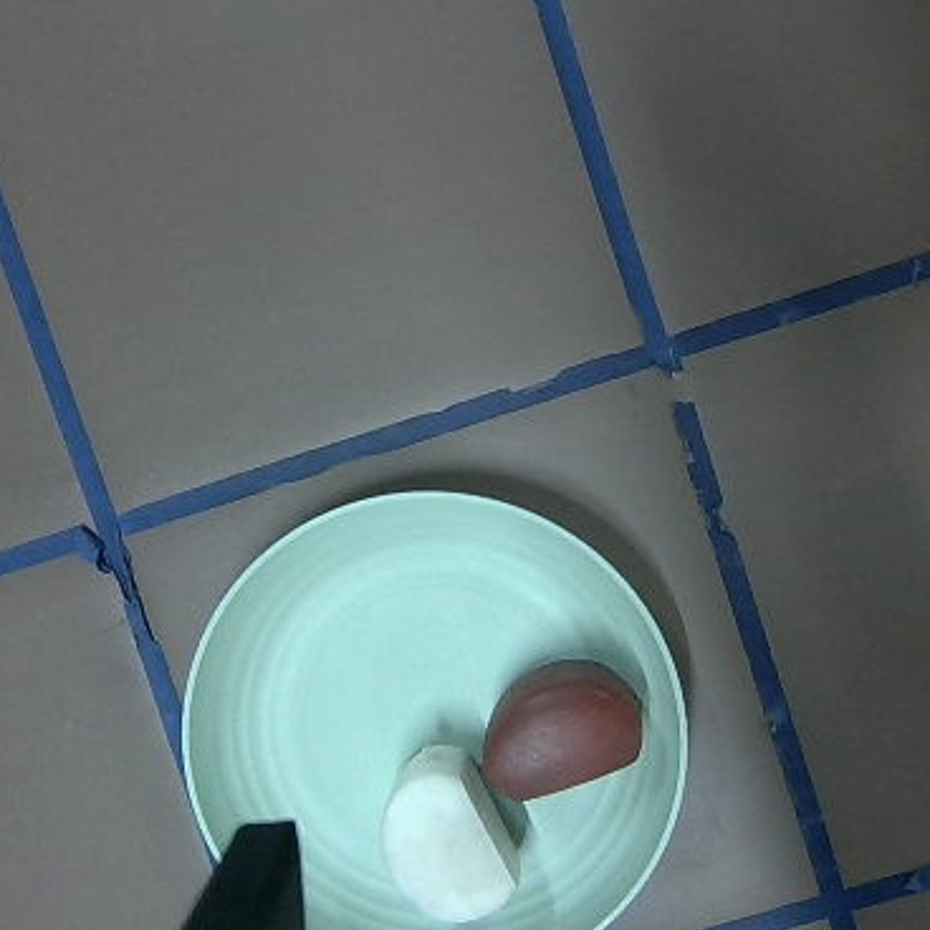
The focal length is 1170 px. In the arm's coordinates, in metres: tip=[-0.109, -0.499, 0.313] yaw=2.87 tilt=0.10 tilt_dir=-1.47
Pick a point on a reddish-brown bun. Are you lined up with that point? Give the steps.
Reddish-brown bun: at (567, 731)
Going straight down, the gripper lands at: (626, 552)
Gap right in the image ~ -0.025 m
Gap up in the image ~ -0.064 m
Image right, in the arm's axes = (cos(yaw), sin(yaw)) = (cos(2.87), sin(2.87)) = (-0.963, 0.268)
Image up, in the arm's axes = (-sin(yaw), cos(yaw)) = (-0.268, -0.963)
Move = gap right * image right + gap up * image up = -0.025 * (-0.963, 0.268) + (-0.064) * (-0.268, -0.963) = (0.041, 0.055) m
New position = tip + move = (-0.109, -0.499) + (0.041, 0.055) = (-0.068, -0.444) m
Distance to move = sqrt(0.041**2 + 0.055**2) = 0.069 m
Lined up (within 0.02 m)? 0.069 >= 0.02, so no
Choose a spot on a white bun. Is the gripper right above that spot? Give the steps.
White bun: at (456, 837)
Going straight down, the gripper lands at: (626, 552)
Gap right in the image ~ -0.068 m
Gap up in the image ~ -0.105 m
Image right, in the arm's axes = (cos(yaw), sin(yaw)) = (cos(2.87), sin(2.87)) = (-0.963, 0.268)
Image up, in the arm's axes = (-sin(yaw), cos(yaw)) = (-0.268, -0.963)
Move = gap right * image right + gap up * image up = -0.068 * (-0.963, 0.268) + (-0.105) * (-0.268, -0.963) = (0.094, 0.083) m
New position = tip + move = (-0.109, -0.499) + (0.094, 0.083) = (-0.015, -0.416) m
Distance to move = sqrt(0.094**2 + 0.083**2) = 0.125 m
Lined up (within 0.02 m)? 0.125 >= 0.02, so no
